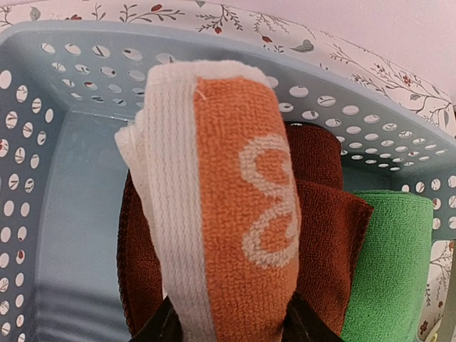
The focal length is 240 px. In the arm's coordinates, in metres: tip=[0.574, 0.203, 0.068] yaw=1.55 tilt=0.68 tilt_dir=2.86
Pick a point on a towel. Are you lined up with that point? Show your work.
Towel: pixel (383, 310)
Spot straight below the gripper: (232, 293)
Error right in the picture ≈ 0.088 m
Error up in the picture ≈ -0.028 m
Picture right, in the arm's axes = (cos(yaw), sin(yaw)) = (cos(1.55), sin(1.55)) = (0.021, 1.000)
Picture up, in the arm's axes = (-sin(yaw), cos(yaw)) = (-1.000, 0.021)
Move = error right × picture right + error up × picture up = 0.088 × (0.021, 1.000) + (-0.028) × (-1.000, 0.021) = (0.030, 0.087) m
Target = tip + move = (0.574, 0.203) + (0.030, 0.087) = (0.604, 0.290) m
Distance to move = √(0.030² + 0.087²) = 0.092 m
Lined up (within 0.02 m)? 0.092 ≥ 0.02, so no
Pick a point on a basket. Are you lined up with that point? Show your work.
Basket: pixel (73, 76)
Spot straight below the gripper: (232, 293)
Error right in the picture ≈ -0.082 m
Error up in the picture ≈ 0.102 m
Picture right, in the arm's axes = (cos(yaw), sin(yaw)) = (cos(1.55), sin(1.55)) = (0.021, 1.000)
Picture up, in the arm's axes = (-sin(yaw), cos(yaw)) = (-1.000, 0.021)
Move = error right × picture right + error up × picture up = -0.082 × (0.021, 1.000) + 0.102 × (-1.000, 0.021) = (-0.104, -0.080) m
Target = tip + move = (0.574, 0.203) + (-0.104, -0.080) = (0.470, 0.123) m
Distance to move = √((-0.104)² + (-0.080)²) = 0.131 m
Lined up (within 0.02 m)? 0.131 ≥ 0.02, so no
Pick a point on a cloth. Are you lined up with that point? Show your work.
Cloth: pixel (216, 181)
Spot straight below the gripper: (232, 293)
Error right in the picture ≈ -0.012 m
Error up in the picture ≈ 0.041 m
Picture right, in the arm's axes = (cos(yaw), sin(yaw)) = (cos(1.55), sin(1.55)) = (0.021, 1.000)
Picture up, in the arm's axes = (-sin(yaw), cos(yaw)) = (-1.000, 0.021)
Move = error right × picture right + error up × picture up = -0.012 × (0.021, 1.000) + 0.041 × (-1.000, 0.021) = (-0.041, -0.011) m
Target = tip + move = (0.574, 0.203) + (-0.041, -0.011) = (0.533, 0.192) m
Distance to move = √((-0.041)² + (-0.011)²) = 0.042 m
Lined up (within 0.02 m)? 0.042 ≥ 0.02, so no
